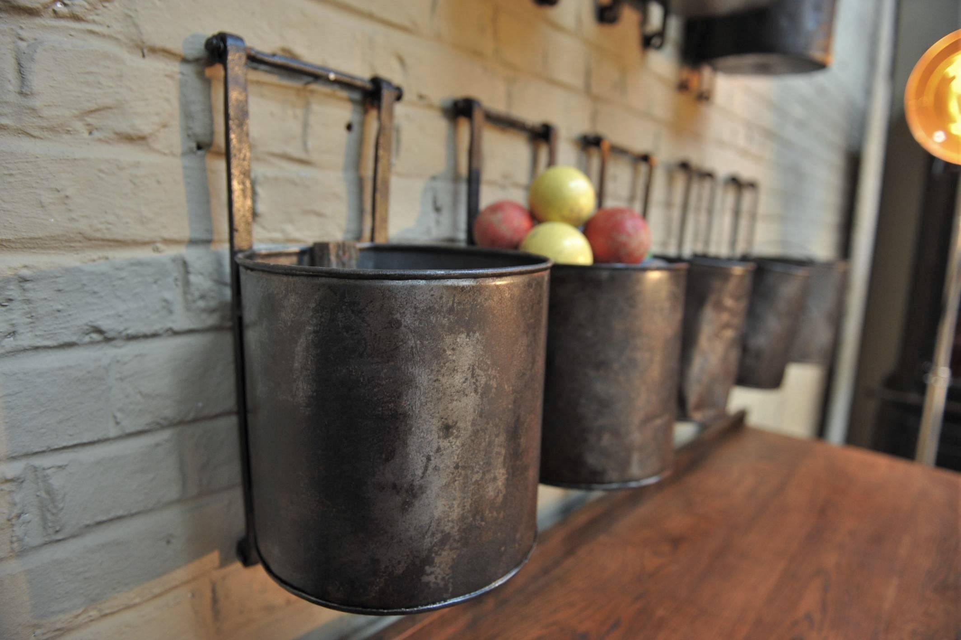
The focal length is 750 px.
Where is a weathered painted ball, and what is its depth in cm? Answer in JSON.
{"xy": [558, 243], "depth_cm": 72.5}
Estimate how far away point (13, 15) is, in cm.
51.6
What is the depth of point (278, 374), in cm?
52.8
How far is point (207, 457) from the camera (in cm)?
65.6
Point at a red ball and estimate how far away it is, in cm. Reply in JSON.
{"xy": [618, 236], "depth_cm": 76.2}
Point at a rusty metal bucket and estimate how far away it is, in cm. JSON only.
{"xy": [380, 393], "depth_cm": 50.4}
